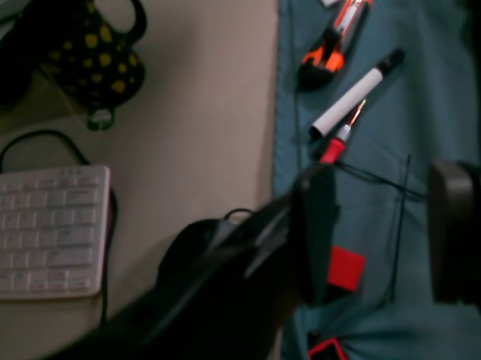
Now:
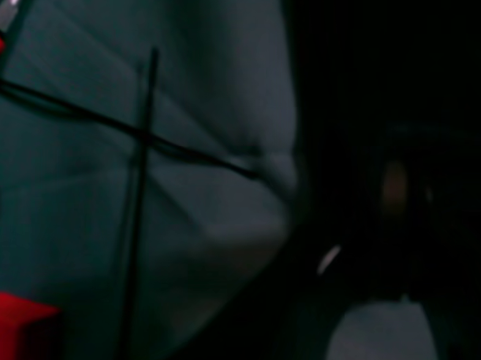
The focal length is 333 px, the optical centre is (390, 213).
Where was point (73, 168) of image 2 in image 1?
[372, 200]
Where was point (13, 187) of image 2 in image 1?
[348, 208]
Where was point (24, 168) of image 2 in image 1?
[353, 200]
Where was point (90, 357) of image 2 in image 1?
[377, 282]
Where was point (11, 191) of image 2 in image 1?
[347, 209]
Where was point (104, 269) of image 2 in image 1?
[384, 243]
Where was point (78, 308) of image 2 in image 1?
[373, 260]
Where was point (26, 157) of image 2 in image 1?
[353, 196]
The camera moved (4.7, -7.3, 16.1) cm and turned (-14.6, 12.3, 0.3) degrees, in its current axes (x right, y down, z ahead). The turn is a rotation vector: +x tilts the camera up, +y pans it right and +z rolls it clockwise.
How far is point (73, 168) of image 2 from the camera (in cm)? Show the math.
In image 1: (372, 200)
Lens distortion: too large to triangulate
Depth ≈ 13.7 cm
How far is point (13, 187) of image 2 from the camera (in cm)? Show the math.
In image 1: (348, 208)
Lens distortion: too large to triangulate
Depth ≈ 13.3 cm
